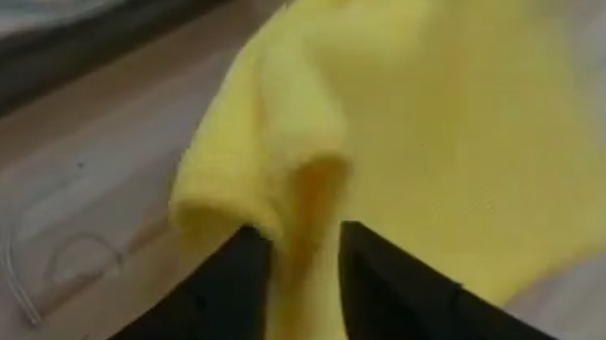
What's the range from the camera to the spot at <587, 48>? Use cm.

28.4 centimeters

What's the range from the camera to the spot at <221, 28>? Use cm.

20.6 centimeters

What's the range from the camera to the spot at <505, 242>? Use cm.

23.3 centimeters

